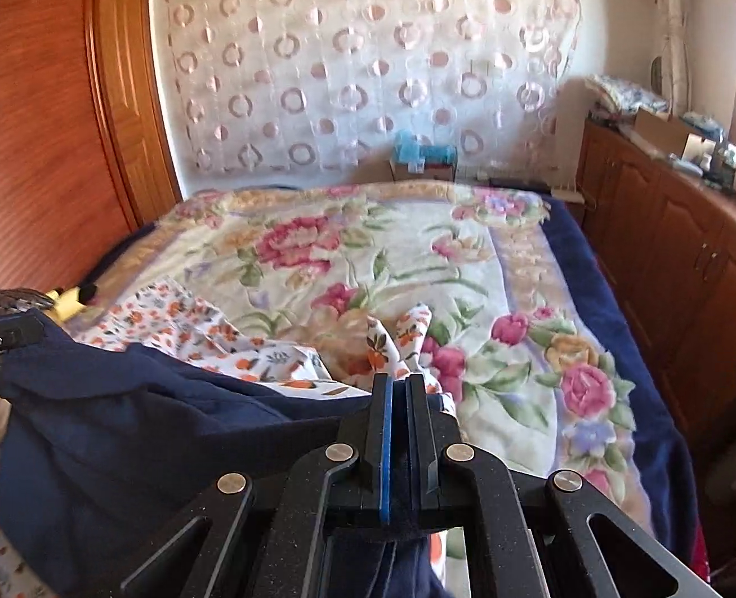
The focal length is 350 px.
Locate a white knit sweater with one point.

no white knit sweater in this image

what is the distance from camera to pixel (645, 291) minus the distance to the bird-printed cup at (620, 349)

no bird-printed cup visible

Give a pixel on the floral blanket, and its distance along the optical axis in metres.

(400, 262), 0.831 m

